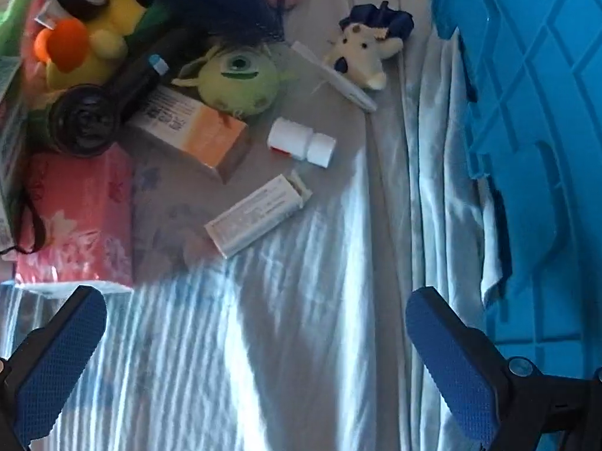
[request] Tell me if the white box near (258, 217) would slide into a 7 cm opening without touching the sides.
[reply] yes
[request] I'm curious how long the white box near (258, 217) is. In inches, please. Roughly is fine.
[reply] around 3 in
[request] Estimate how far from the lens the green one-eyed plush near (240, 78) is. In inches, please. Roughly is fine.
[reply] around 11 in
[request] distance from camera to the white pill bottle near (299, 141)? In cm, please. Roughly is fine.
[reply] around 28 cm
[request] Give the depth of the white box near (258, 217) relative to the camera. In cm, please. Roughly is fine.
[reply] around 26 cm
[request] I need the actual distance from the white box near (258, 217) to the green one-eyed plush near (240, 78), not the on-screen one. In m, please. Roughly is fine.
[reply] around 0.11 m
